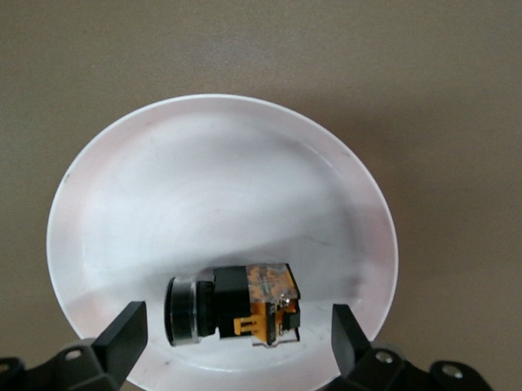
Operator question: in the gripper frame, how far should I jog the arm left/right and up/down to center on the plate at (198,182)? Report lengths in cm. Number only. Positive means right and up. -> -2.4, 6.6
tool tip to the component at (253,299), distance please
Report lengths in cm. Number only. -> 1.5
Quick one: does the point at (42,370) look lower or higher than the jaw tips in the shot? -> lower
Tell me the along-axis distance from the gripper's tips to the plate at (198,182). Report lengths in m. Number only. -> 0.016
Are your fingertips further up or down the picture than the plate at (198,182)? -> down
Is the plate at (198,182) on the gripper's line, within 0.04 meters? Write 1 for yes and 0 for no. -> 0
